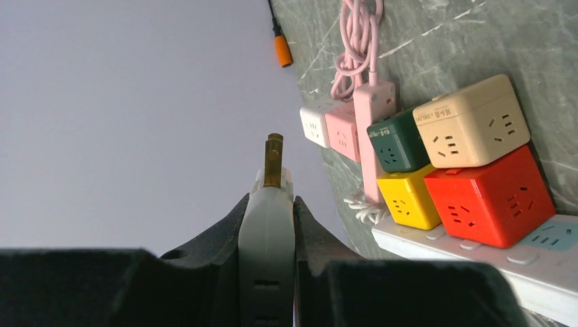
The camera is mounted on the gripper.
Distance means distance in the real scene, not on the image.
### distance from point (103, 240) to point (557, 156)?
68.1 cm.

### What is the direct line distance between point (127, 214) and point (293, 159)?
36.1 cm.

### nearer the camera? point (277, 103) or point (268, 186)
Point (268, 186).

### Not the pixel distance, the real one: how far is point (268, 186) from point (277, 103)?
56.8 cm.

